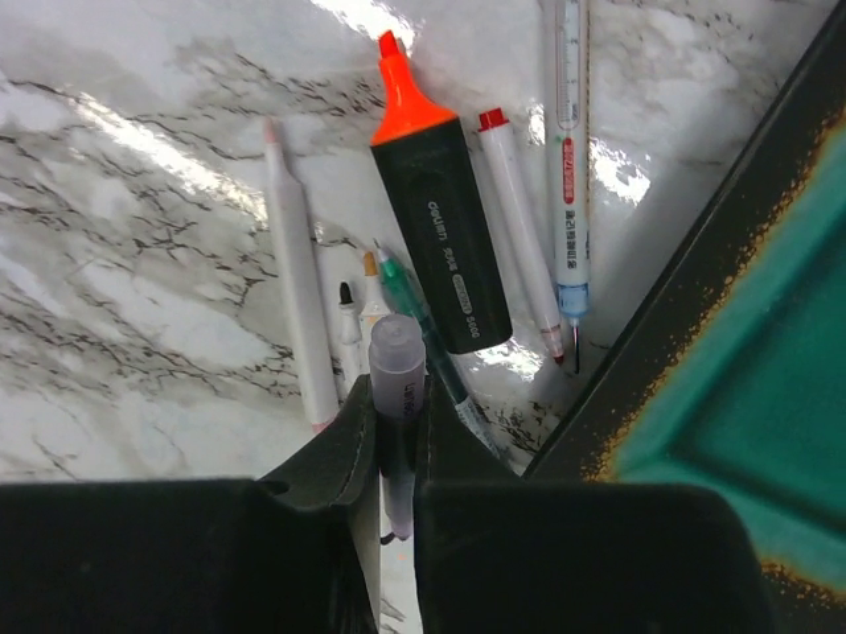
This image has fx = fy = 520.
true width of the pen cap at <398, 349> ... 0.011 meters
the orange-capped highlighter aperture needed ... 0.026 meters
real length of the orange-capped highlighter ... 0.099 meters
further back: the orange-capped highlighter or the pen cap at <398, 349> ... the orange-capped highlighter
